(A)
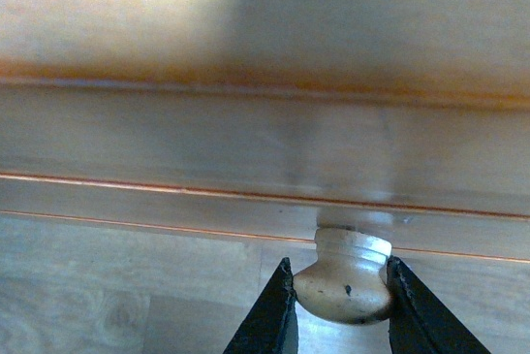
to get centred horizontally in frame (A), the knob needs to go left.
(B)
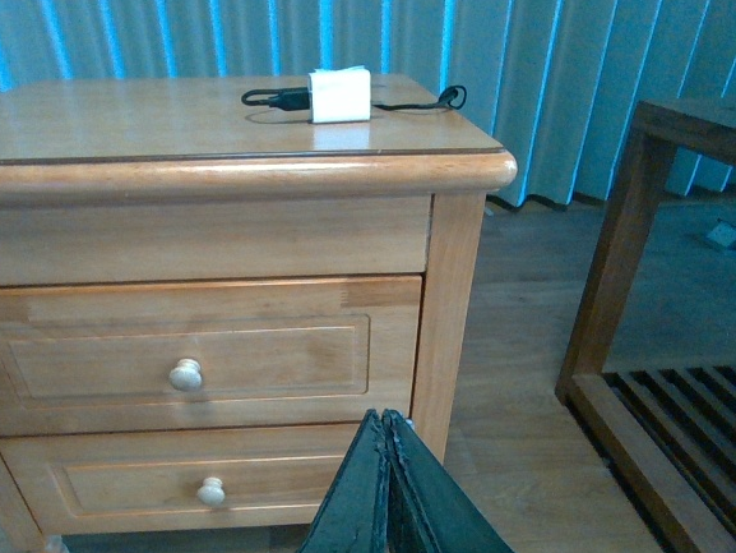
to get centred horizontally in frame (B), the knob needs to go right.
